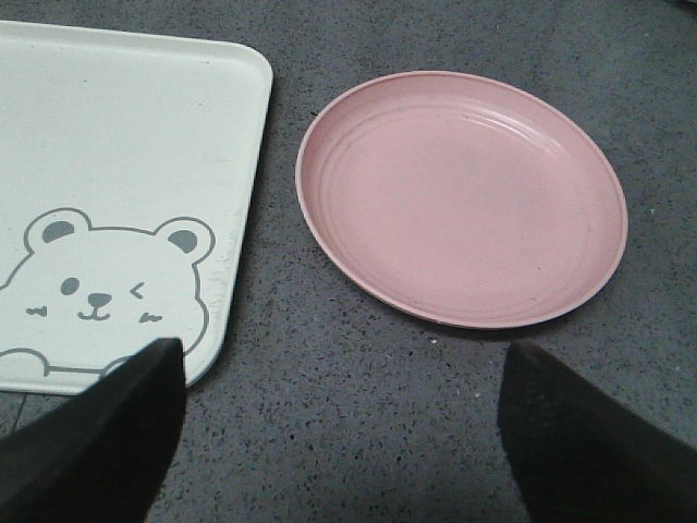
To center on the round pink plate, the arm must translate right.
